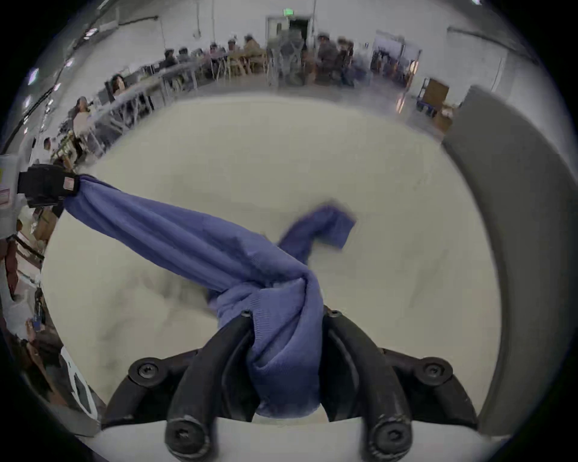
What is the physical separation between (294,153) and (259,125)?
0.229 metres

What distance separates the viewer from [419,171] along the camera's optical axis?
0.470 m

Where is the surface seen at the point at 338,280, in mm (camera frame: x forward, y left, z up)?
(282, -86, -87)

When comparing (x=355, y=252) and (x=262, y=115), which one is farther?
(x=262, y=115)

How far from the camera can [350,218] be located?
13.66 inches

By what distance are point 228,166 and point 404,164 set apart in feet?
1.878

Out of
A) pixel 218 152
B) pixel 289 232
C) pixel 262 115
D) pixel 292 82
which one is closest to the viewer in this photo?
pixel 289 232

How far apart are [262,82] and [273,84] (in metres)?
0.337

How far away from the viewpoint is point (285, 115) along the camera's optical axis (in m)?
0.603

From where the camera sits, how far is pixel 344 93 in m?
2.447

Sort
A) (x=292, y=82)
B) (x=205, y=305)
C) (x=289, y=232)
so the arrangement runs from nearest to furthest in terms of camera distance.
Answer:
(x=205, y=305) < (x=289, y=232) < (x=292, y=82)

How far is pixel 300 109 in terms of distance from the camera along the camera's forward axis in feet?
2.139

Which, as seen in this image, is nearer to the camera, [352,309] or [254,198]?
[352,309]

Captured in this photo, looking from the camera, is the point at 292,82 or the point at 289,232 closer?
the point at 289,232

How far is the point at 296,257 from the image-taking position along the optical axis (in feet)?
0.946

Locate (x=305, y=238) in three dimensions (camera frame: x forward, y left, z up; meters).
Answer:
(0.307, -0.030, -0.014)

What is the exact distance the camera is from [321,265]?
296mm

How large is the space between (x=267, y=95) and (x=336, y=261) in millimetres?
954

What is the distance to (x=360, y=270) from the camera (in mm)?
292

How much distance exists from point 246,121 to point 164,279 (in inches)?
23.86

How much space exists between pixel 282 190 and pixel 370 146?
0.391m

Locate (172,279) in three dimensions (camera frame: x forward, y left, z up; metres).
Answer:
(0.267, 0.219, -0.091)

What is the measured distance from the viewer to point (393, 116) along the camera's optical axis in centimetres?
210.7
